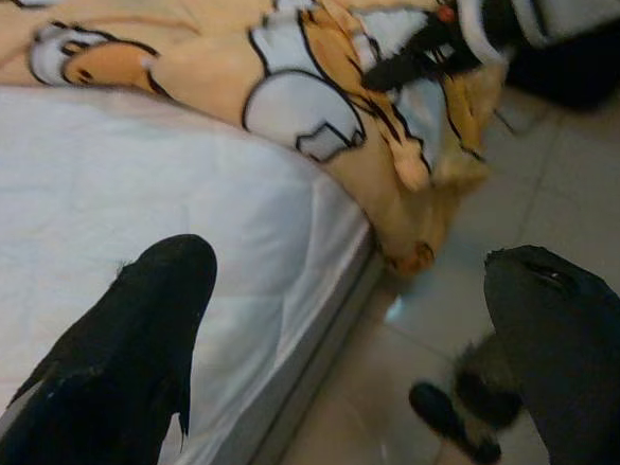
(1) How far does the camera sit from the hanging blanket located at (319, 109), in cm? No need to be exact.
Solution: roughly 39 cm
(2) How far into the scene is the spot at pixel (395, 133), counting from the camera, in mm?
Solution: roughly 414 mm
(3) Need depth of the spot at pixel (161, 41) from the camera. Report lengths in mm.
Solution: roughly 385 mm
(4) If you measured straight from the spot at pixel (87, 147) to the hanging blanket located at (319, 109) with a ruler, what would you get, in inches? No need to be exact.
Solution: roughly 8 in
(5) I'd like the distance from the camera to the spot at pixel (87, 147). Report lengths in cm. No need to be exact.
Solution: roughly 38 cm
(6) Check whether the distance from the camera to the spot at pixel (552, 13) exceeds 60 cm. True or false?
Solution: false
